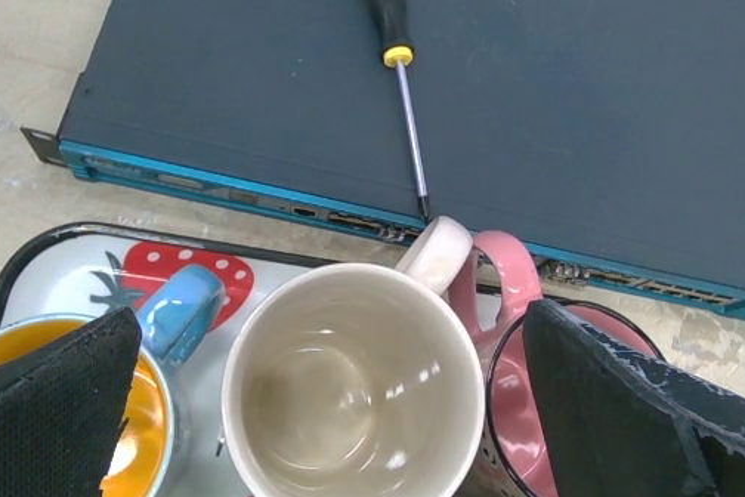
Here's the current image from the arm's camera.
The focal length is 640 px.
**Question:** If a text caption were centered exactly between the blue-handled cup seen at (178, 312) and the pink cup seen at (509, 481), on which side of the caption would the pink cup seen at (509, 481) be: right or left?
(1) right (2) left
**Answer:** (1) right

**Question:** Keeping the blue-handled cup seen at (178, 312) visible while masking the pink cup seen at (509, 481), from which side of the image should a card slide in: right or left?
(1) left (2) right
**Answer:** (2) right

